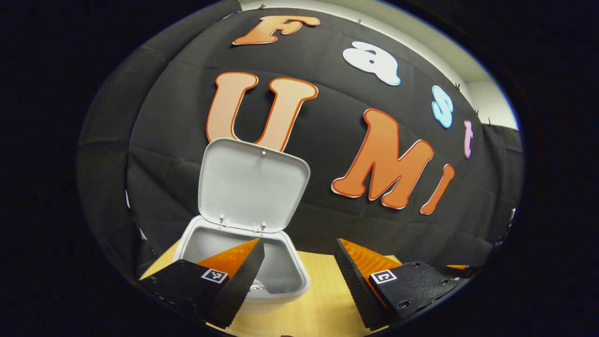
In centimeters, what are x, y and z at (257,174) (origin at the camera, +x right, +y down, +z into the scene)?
(-7.8, 0.8, 27.3)

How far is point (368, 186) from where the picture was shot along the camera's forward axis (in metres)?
0.464

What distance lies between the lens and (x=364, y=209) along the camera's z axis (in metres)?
0.505

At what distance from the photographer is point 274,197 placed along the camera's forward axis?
30.0cm

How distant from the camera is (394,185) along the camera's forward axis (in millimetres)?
461

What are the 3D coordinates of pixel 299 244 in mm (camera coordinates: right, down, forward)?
(2, 351, 558)

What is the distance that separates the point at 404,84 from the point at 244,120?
576 mm

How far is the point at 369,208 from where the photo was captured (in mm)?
502

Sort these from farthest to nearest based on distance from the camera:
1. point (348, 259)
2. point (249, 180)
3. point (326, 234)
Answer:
1. point (326, 234)
2. point (249, 180)
3. point (348, 259)

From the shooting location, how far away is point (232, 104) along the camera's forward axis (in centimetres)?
35.9

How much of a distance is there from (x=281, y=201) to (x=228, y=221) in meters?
0.136

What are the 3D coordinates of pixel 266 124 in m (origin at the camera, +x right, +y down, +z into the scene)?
(-0.089, -0.142, 0.383)

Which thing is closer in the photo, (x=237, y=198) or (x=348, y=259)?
(x=348, y=259)

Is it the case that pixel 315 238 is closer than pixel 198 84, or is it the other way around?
pixel 198 84

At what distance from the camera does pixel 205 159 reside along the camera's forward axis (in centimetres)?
23.2

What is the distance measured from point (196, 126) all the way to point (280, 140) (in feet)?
0.912

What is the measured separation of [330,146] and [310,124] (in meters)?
0.093

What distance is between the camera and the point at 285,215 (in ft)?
1.050

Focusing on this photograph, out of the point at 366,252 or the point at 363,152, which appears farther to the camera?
the point at 363,152

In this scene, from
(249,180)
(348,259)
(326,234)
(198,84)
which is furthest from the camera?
(326,234)

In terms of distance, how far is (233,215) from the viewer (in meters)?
0.289

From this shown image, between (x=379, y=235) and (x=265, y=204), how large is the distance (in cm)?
58.3

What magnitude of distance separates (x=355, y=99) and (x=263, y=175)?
0.360m
